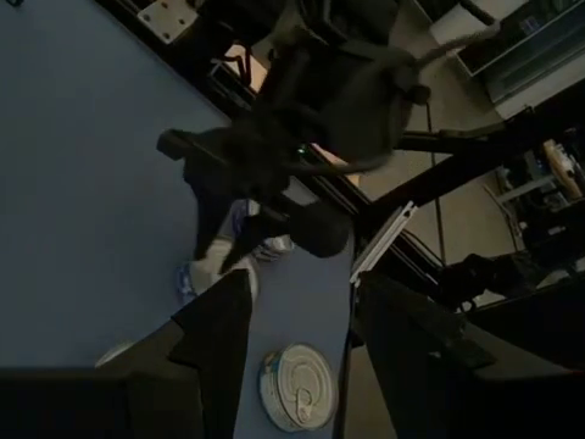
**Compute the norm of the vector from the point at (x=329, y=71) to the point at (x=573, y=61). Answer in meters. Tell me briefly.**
Somewhere around 5.674 metres.

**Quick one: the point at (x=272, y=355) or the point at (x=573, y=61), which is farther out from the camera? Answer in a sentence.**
The more distant is the point at (x=573, y=61).

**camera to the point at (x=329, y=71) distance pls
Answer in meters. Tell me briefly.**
Somewhere near 0.264 metres.

